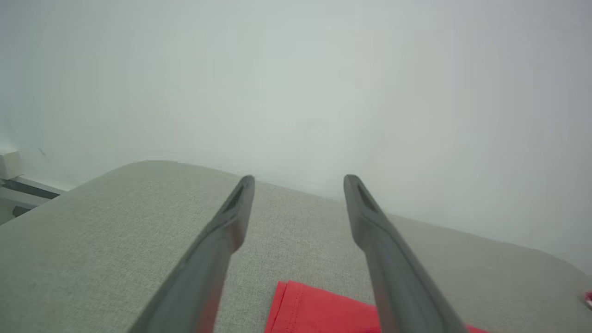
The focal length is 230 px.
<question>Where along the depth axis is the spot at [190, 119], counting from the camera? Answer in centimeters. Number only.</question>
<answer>57.5</answer>
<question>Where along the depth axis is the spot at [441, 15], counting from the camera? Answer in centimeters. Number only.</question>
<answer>46.1</answer>
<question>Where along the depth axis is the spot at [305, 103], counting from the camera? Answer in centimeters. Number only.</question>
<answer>54.7</answer>
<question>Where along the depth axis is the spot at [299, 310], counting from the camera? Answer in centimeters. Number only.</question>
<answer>22.0</answer>
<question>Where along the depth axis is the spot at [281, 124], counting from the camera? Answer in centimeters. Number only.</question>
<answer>56.9</answer>
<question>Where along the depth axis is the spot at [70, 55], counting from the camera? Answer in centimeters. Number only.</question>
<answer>52.3</answer>
